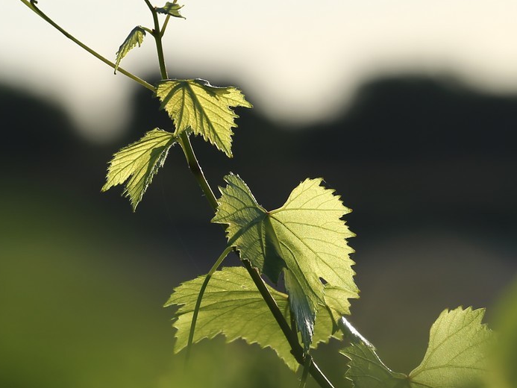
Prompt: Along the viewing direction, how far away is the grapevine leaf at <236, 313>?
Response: approx. 75.2 cm

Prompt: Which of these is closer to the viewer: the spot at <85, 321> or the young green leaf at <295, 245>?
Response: the spot at <85, 321>

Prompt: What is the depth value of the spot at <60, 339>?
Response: approx. 41.1 cm

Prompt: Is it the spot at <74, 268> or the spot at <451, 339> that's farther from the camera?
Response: the spot at <451, 339>

